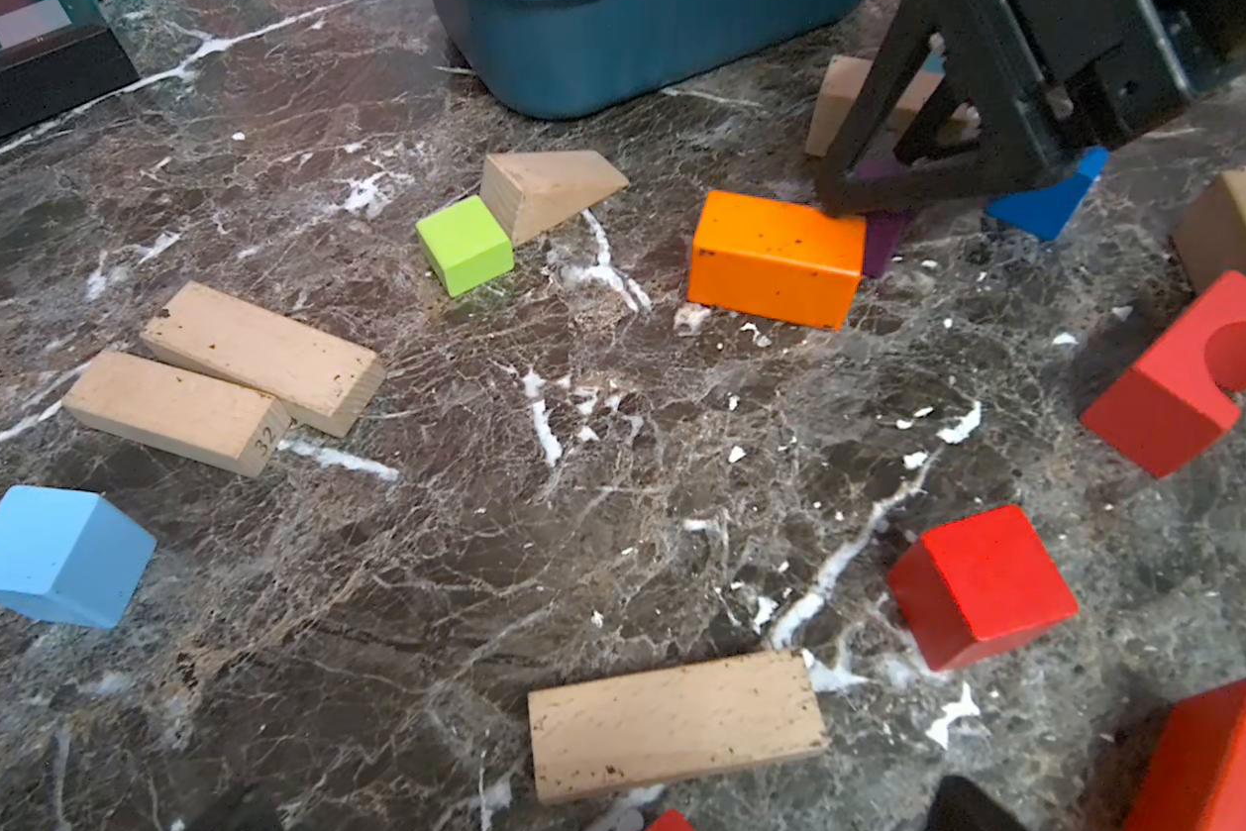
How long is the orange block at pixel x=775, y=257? Physically, the orange block at pixel x=775, y=257 is about 5.9 cm in length.
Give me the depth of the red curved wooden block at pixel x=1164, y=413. The red curved wooden block at pixel x=1164, y=413 sits 20.3 cm from the camera.
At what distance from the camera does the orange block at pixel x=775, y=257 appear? Looking through the camera, the orange block at pixel x=775, y=257 is about 23.5 cm away.
